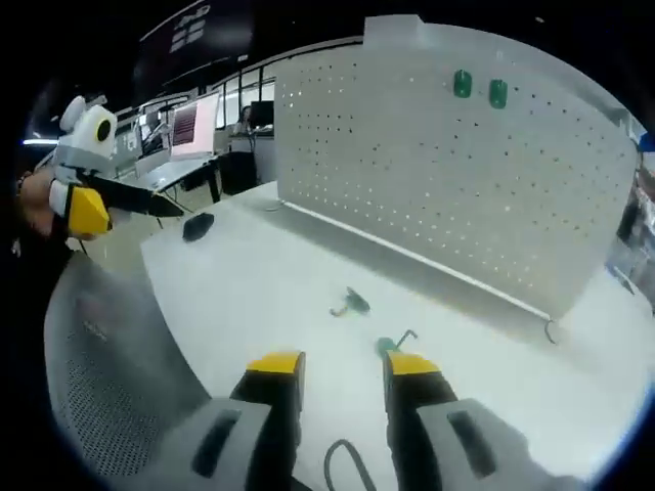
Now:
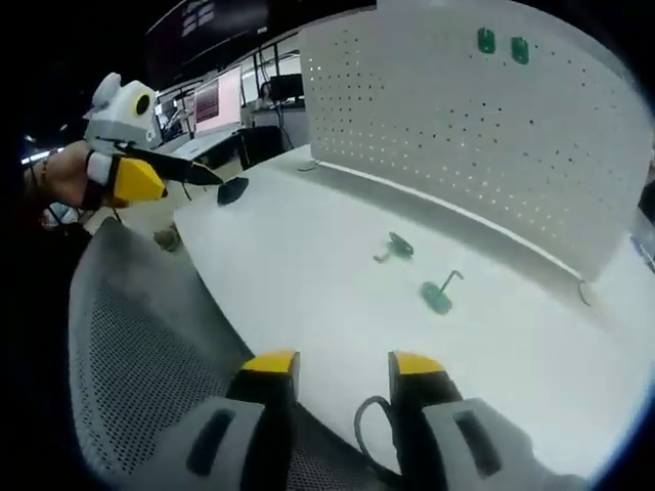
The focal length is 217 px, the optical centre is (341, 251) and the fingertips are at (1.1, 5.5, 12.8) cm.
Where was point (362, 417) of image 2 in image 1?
[331, 461]
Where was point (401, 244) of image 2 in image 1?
[358, 299]
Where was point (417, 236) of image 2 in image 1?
[374, 290]
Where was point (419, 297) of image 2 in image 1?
[374, 352]
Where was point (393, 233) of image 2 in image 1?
[350, 289]
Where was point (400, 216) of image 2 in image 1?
[359, 266]
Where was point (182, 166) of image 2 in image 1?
[144, 196]
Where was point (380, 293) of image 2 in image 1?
[334, 349]
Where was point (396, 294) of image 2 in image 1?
[351, 349]
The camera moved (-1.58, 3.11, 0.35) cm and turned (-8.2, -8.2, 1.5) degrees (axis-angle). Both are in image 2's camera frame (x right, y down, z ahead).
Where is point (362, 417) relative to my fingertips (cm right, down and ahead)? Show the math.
In image 1: (331, 461)
Lens distortion: too large to triangulate
Estimated depth ≈ 14.8 cm
Right of the camera ≈ 1.9 cm
Down from the camera ≈ 14.7 cm
From the fingertips = (right, down, depth) - fingertips = (1.9, 14.7, 14.8) - (1.1, 5.5, 12.8) = (0.8, 9.2, 2.0) cm
Between the fingers? no
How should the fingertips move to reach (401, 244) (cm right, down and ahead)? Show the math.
In image 1: (358, 299)
Lens distortion: small
Corrected for the turn = (358, 299) rotated by (8.2, 8.2, -1.5) degrees = (390, 267)
Parallax in y = 267 - 244 = 23 px
Pixels from centre = 267 - 251 = 16 px
Depth = (focal length · move down - pixels from centre · move ahead) / parallax = (217 · 3.11 - 16 · 0.35) / 23 = (674.87 - 5.6) / 23 = 669.27 / 23 = 29.1 cm
Right of the camera ≈ 8.3 cm
Down from the camera ≈ -0.9 cm
From the fingertips = (right, down, depth) - fingertips = (8.3, -0.9, 29.1) - (1.1, 5.5, 12.8) = (7.2, -6.4, 16.3) cm
Between the fingers? no
